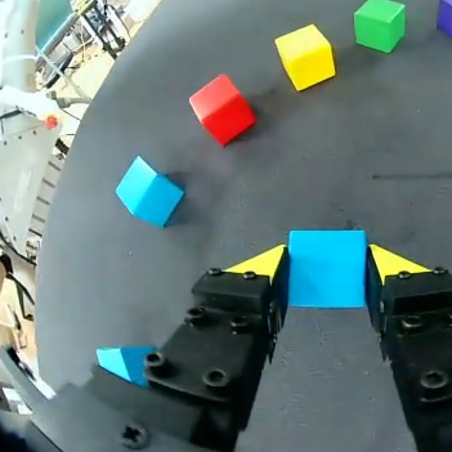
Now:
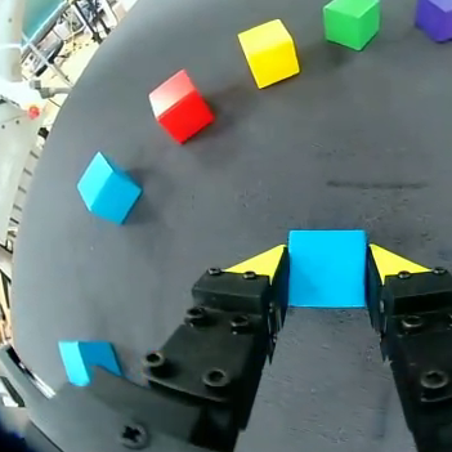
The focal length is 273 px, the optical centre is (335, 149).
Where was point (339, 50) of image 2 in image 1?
[369, 53]
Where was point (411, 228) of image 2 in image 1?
[449, 214]
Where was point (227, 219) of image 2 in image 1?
[276, 215]
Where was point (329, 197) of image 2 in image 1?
[373, 190]
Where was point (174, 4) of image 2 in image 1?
[196, 12]
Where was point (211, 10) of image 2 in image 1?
[237, 17]
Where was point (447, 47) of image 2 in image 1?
out of view
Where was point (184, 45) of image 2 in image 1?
[213, 52]
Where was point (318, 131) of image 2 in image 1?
[358, 130]
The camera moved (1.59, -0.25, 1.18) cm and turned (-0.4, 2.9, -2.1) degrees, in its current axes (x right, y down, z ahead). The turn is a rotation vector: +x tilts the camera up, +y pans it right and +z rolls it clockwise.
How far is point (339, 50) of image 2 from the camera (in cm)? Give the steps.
In image 1: (369, 53)
Lens distortion: too large to triangulate
Estimated depth: about 19.1 cm
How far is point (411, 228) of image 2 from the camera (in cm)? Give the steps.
In image 1: (449, 214)
Lens distortion: too large to triangulate
Estimated depth: about 12.7 cm
